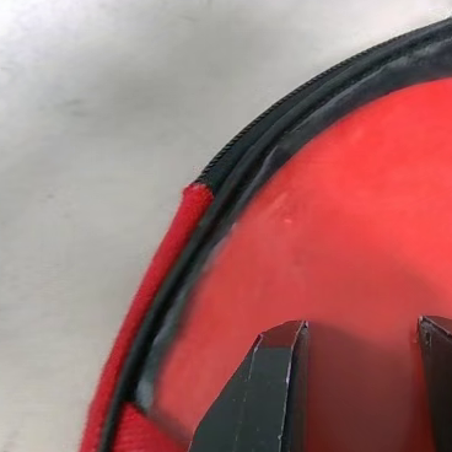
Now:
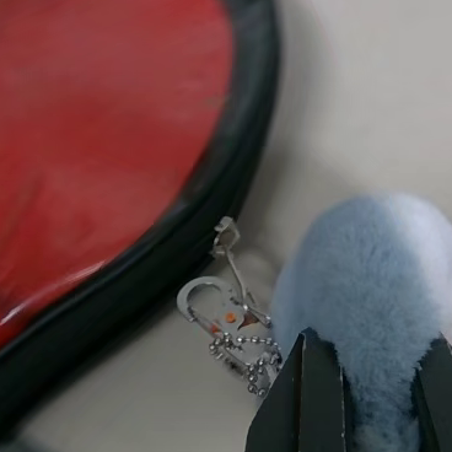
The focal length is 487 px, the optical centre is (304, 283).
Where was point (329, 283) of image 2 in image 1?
moved
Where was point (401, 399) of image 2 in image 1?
moved
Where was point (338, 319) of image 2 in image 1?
moved
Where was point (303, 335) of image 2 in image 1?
on the gripper
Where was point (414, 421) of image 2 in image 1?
on the gripper
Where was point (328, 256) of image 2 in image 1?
moved
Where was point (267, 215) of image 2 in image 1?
out of view
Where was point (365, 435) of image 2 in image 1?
moved
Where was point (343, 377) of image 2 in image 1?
on the gripper
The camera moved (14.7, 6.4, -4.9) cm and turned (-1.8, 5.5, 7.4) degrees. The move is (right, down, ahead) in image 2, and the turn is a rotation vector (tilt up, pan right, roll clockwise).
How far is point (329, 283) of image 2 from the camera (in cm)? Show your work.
In image 1: it moved, so can't triangulate
Estimated depth ~ 8.8 cm
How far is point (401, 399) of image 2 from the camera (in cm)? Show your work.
In image 1: it moved, so can't triangulate
Estimated depth ~ 7.4 cm
